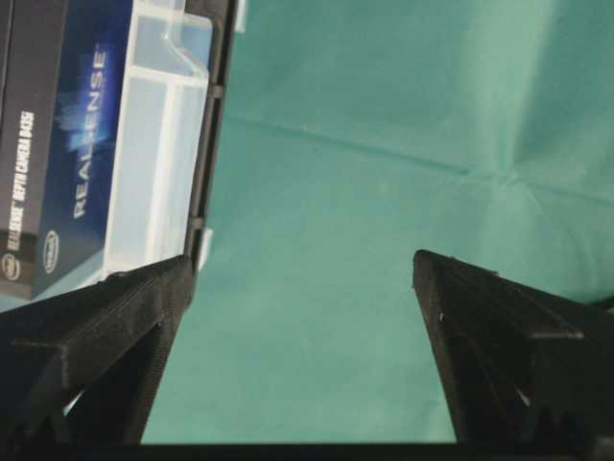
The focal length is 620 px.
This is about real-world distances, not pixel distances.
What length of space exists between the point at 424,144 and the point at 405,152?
0.012 metres

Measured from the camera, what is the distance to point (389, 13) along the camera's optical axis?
0.357 meters

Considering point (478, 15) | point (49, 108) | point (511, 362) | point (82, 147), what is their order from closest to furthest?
point (511, 362) < point (49, 108) < point (82, 147) < point (478, 15)

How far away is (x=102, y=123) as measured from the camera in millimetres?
312

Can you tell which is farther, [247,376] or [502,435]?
[247,376]

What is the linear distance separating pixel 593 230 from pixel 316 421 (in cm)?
21.7

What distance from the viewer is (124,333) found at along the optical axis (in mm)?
119

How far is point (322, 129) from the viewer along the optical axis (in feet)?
1.237

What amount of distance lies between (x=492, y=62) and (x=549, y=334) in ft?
0.977

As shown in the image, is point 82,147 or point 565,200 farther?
point 565,200

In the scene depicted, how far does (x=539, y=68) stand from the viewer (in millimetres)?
359

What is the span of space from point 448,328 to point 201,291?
0.290m

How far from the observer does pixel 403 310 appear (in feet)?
1.318

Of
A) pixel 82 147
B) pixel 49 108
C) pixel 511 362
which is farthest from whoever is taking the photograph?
pixel 82 147

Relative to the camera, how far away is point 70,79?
26.5 centimetres

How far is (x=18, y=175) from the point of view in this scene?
26.4cm

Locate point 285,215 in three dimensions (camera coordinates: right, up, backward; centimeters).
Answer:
(-1.1, 1.5, -39.2)

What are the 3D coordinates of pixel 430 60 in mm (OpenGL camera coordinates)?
(74, 103, -362)

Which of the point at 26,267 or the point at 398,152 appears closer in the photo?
the point at 26,267

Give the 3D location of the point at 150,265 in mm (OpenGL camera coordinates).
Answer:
(-35, -6, -143)

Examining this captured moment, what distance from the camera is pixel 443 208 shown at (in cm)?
38.4

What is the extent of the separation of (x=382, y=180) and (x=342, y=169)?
0.084ft

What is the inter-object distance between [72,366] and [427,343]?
0.332 meters
